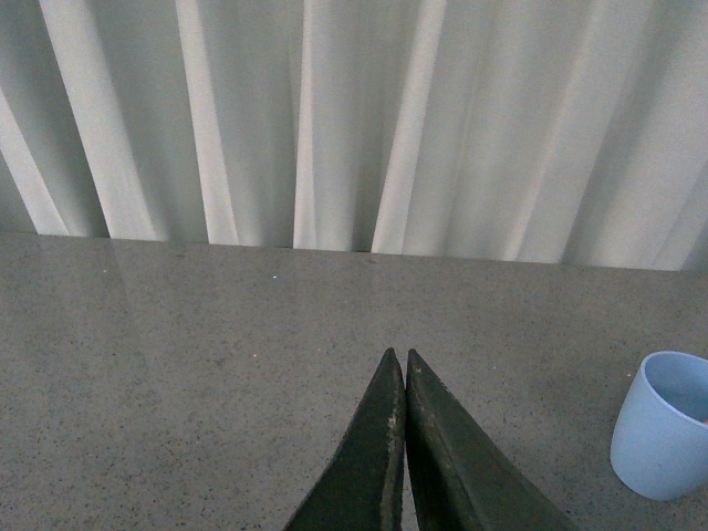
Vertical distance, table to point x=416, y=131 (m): 0.196
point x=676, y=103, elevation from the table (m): 0.242
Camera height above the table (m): 0.332
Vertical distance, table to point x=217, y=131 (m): 0.187
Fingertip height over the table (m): 0.261
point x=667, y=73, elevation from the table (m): 0.274
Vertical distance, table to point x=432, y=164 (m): 0.149
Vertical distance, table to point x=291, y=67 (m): 0.259
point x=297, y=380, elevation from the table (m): 0.000
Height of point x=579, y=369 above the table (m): 0.000
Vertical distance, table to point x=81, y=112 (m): 0.202
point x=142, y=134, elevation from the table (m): 0.172
